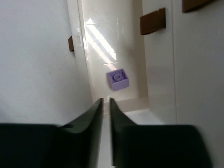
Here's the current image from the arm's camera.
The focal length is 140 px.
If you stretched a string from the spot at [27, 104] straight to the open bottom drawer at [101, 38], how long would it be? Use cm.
approximately 19.6 cm
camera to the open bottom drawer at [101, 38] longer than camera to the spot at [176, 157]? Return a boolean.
true
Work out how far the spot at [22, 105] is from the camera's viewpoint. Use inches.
approximately 10.5 in
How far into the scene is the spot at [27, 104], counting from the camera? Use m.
approximately 0.269 m
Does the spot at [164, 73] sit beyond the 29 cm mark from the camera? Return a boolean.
false
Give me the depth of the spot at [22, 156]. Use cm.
approximately 2.9 cm
